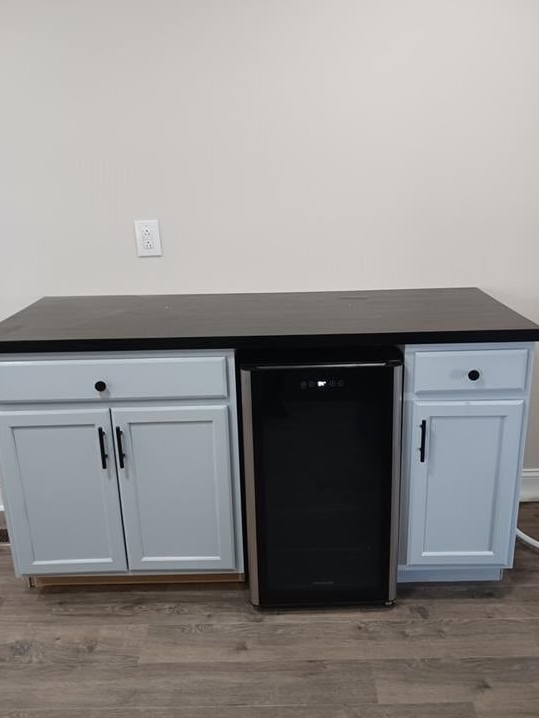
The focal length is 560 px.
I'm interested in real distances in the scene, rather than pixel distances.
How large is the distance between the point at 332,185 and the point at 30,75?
1.14 m

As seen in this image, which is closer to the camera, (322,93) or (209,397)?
(209,397)

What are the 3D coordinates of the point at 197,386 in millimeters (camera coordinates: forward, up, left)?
(1634, -80, 210)

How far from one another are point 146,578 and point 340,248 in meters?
1.36

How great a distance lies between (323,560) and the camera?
5.69 feet

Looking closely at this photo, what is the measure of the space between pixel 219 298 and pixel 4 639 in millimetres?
1298

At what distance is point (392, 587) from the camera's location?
5.76 ft

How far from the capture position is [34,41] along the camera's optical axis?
1927 mm

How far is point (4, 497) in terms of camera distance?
1746mm

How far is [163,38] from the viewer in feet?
6.31

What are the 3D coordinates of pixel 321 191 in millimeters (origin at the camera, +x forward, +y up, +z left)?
(2050, 617, -191)

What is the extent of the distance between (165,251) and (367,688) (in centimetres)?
156

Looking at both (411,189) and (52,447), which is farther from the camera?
(411,189)

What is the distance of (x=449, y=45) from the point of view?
193 centimetres

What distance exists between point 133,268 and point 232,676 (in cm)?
141

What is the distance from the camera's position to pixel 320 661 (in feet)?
5.23

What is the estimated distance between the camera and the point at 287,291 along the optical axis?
7.07 ft

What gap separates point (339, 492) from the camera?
66.0 inches

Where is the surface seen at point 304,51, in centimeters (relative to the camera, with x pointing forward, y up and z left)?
(193, 107, -12)

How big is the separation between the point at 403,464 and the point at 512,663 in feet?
1.99
